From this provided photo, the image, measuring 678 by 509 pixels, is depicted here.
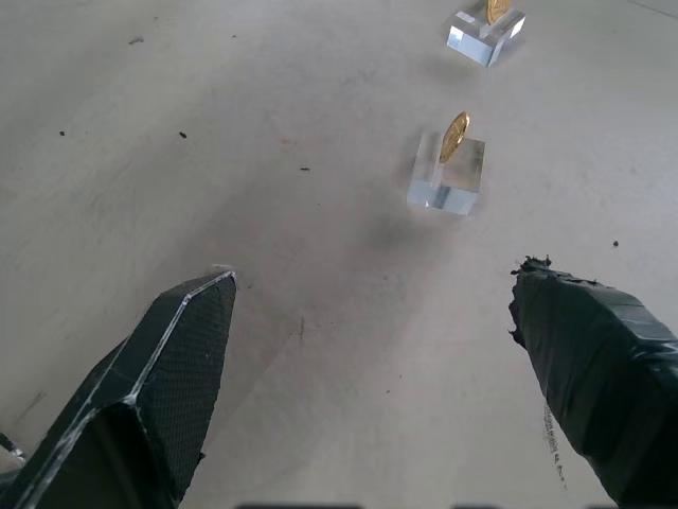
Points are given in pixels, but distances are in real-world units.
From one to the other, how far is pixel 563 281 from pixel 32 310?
0.185m

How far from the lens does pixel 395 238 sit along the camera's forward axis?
0.186 metres

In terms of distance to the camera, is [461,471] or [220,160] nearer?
[461,471]

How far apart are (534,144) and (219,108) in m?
0.162

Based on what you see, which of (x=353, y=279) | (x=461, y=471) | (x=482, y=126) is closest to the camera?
(x=461, y=471)

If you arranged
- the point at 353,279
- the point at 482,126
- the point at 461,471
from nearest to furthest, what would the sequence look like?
the point at 461,471, the point at 353,279, the point at 482,126

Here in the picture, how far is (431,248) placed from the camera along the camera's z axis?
18.4cm

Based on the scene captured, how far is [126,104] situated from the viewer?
0.217 metres

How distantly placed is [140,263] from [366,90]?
14.4cm

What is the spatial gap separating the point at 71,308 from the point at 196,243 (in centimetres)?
5.5

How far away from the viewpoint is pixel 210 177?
19.8cm

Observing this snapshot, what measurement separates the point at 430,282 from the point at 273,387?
0.076 m

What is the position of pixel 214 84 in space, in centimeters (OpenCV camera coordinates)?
(-6.4, -9.3, 22.5)

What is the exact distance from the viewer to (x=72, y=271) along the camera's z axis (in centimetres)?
17.4

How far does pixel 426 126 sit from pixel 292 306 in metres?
0.117

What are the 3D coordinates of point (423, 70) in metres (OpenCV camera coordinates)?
(0.050, -0.104, 0.235)

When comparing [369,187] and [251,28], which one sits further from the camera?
[251,28]

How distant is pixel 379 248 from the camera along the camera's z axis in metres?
0.184

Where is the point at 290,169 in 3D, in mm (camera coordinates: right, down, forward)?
(-21, -42, 201)

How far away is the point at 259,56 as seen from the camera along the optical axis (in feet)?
0.777

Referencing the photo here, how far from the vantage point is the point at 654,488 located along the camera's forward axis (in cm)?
6.3

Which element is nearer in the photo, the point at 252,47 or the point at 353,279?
the point at 353,279

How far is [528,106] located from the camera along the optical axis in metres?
0.224
